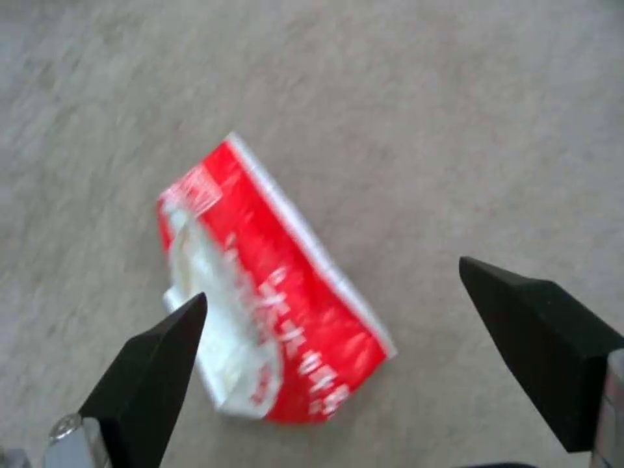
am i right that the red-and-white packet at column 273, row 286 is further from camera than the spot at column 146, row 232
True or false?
False
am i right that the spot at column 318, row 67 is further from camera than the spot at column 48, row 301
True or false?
True
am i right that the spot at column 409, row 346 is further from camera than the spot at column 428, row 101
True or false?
False
